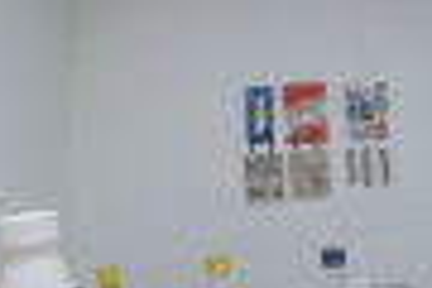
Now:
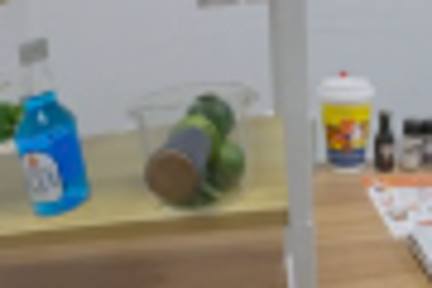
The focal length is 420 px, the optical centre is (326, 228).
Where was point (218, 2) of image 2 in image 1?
[265, 199]
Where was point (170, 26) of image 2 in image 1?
[219, 221]
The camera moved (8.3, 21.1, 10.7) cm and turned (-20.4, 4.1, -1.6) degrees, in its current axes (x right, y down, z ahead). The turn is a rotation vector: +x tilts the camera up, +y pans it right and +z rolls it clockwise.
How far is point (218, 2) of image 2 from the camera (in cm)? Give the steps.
Same point in image 1: (265, 199)
Lens distortion: too large to triangulate
Depth by eye ≈ 168.1 cm
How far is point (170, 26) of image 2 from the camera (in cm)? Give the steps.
Same point in image 1: (219, 221)
Lens distortion: too large to triangulate
Depth by eye ≈ 169.3 cm
